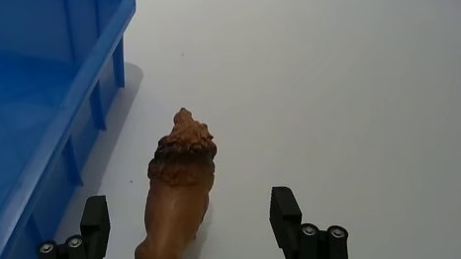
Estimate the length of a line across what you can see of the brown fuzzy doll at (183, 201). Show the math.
Physical size ≈ 3.0 cm
Edge pixels: (147, 196), (207, 205)
Size in pixels = √((207 − 147)² + (205 − 196)²) = 61 px
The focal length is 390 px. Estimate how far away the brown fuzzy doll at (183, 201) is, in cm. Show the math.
Depth = focal length × physical size ÷ size in pixels = 390 × 3.0 ÷ 61 = 19.2 cm
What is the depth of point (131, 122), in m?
0.290
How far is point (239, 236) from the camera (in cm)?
23.4
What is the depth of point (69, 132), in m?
0.193
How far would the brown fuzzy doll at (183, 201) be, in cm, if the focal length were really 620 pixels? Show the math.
Depth = focal length × physical size ÷ size in pixels = 620 × 3.0 ÷ 61 = 30.5 cm
